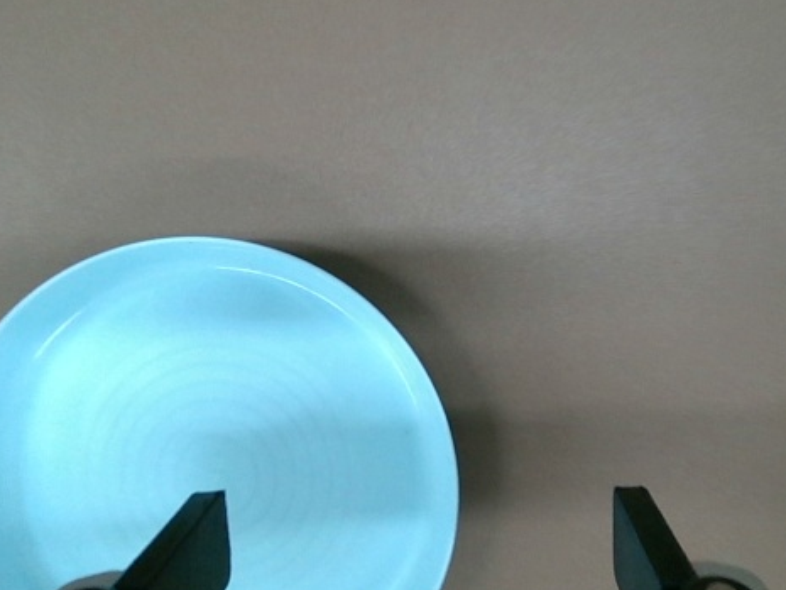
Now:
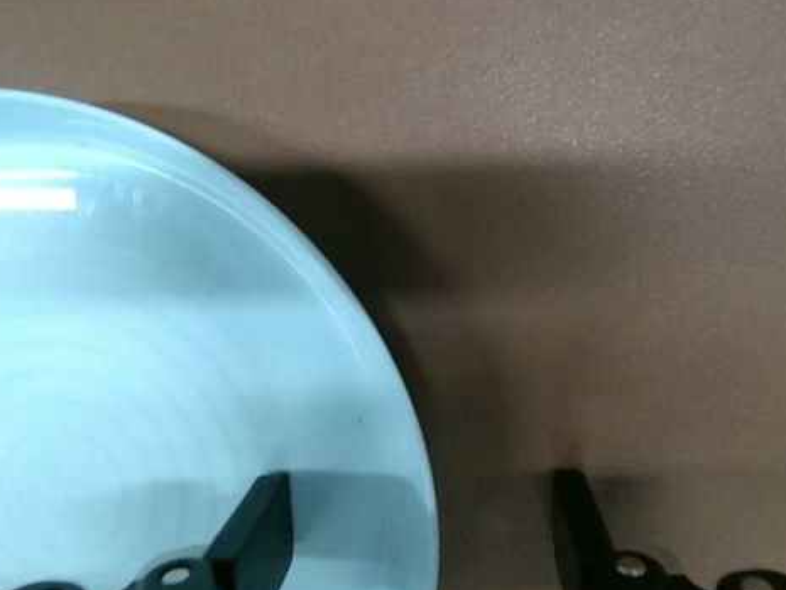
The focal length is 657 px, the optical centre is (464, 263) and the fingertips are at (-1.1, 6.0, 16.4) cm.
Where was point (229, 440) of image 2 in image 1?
[315, 424]
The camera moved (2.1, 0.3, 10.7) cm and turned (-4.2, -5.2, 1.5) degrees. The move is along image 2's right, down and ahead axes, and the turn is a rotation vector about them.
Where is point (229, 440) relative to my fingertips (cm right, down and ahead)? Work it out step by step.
Match in image 1: (315, 424)
Lens distortion: small
With the camera's turn undone = (315, 424) rotated by (4.2, 5.2, -1.5) degrees = (382, 375)
Disparity in x = 382 − 229 = 153 px
Pixels from centre = 382 − 464 = -82 px
Depth = (focal length × move right − pixels from centre × move ahead) / disparity = (657 × 2.1 − (-82) × 10.7) / 153 = (1379.7 − (-877.4)) / 153 = 2257.1 / 153 = 14.8 cm
Right of the camera = (x − centre x) × depth / focal length = (229 − 464) × 14.8 / 657 = -5.3 cm
Down from the camera = (y − centre y) × depth / focal length = (440 − 263) × 14.8 / 657 = 4.0 cm
Offset = (right, down, depth) − fingertips = (-5.3, 4.0, 14.8) − (-1.1, 6.0, 16.4) = (-4.2, -2.0, -1.6) cm
Would closing now pinch that exact spot? no
